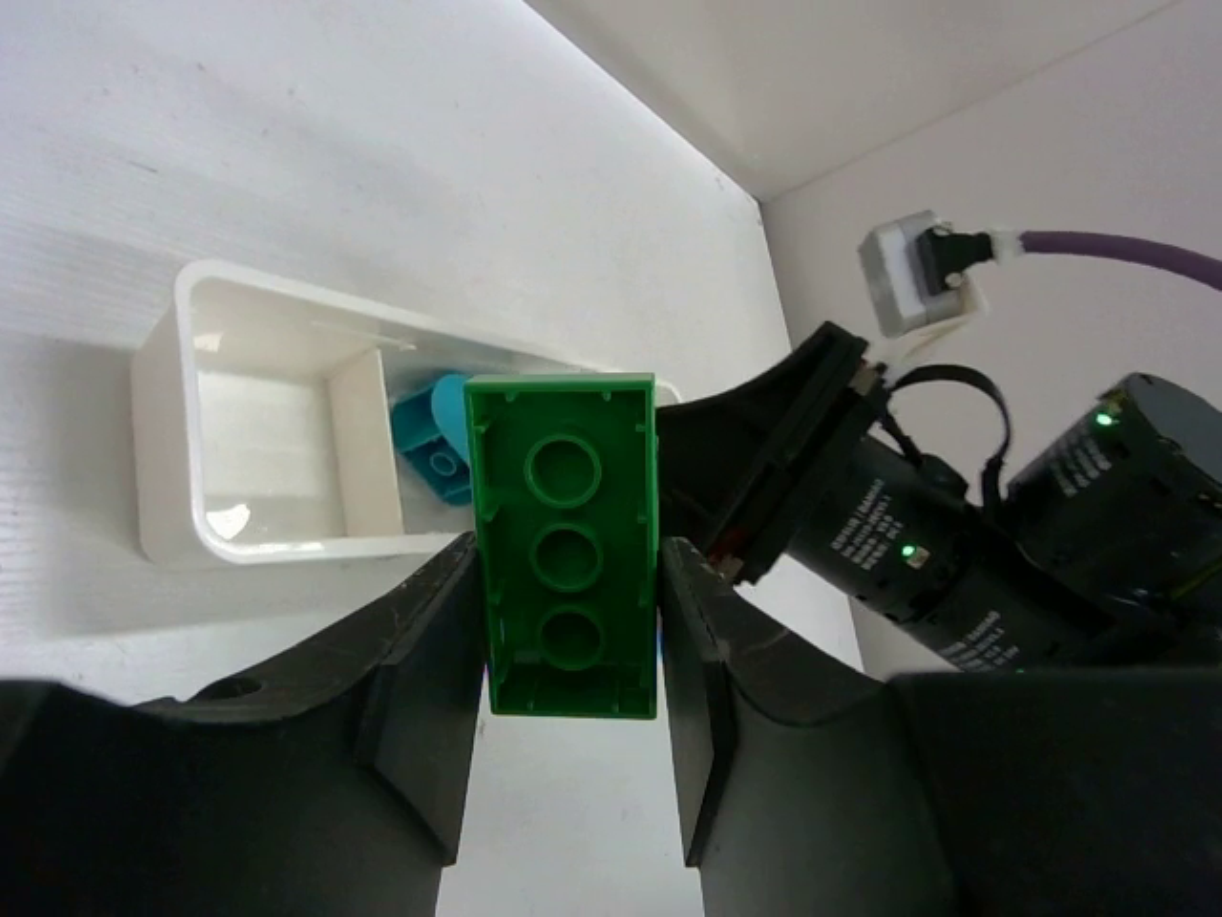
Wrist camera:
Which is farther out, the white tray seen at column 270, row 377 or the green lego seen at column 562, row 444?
The white tray.

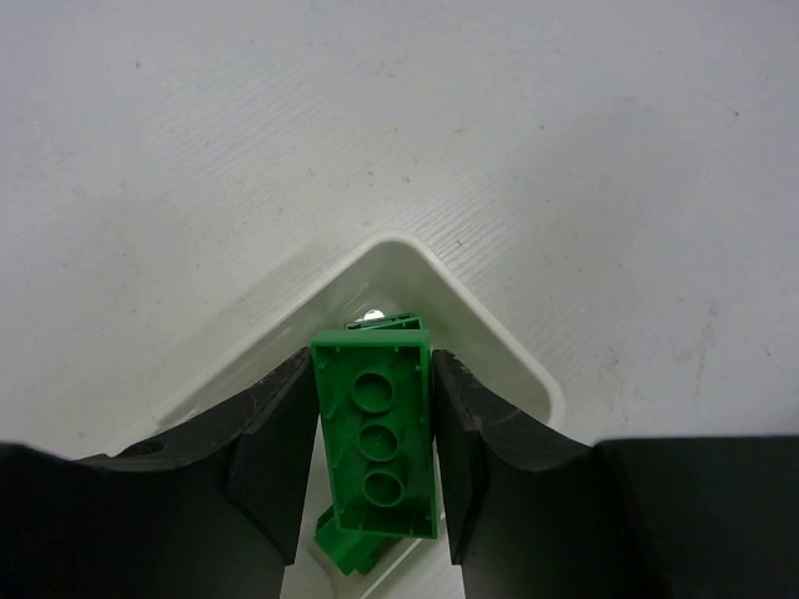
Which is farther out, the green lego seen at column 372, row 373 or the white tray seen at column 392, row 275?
The white tray.

